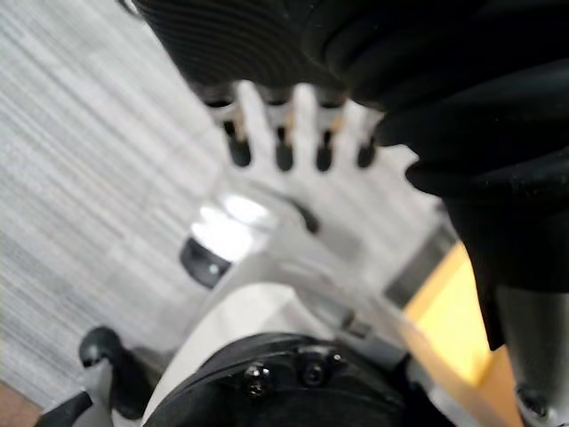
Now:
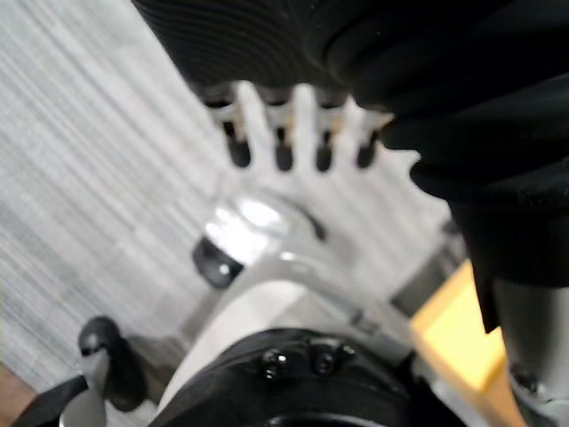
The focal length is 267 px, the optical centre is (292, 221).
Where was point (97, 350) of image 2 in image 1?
[99, 360]
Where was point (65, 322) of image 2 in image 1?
[63, 336]
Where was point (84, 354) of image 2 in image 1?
[85, 366]
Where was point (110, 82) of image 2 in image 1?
[85, 88]
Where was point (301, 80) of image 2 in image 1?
on the gripper
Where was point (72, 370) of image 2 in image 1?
[75, 384]
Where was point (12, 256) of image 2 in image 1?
[4, 274]
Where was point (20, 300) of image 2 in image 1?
[16, 317]
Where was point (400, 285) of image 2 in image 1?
[399, 268]
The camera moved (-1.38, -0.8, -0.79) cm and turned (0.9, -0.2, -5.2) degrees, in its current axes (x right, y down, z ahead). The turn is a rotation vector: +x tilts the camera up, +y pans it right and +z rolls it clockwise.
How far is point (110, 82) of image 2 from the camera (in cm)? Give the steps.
Match in image 1: (85, 88)
Lens distortion: small
Without the rotation = (85, 88) rotated by (-0.9, 0.2, 5.2) degrees = (101, 76)
Shift in x = 101 − 110 = -9 px, too small to triangulate
Estimated depth ≈ 51.8 cm
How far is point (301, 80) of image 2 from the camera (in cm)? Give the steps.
Match in image 1: it moves with the camera, so can't triangulate
Estimated depth ≈ 10.8 cm
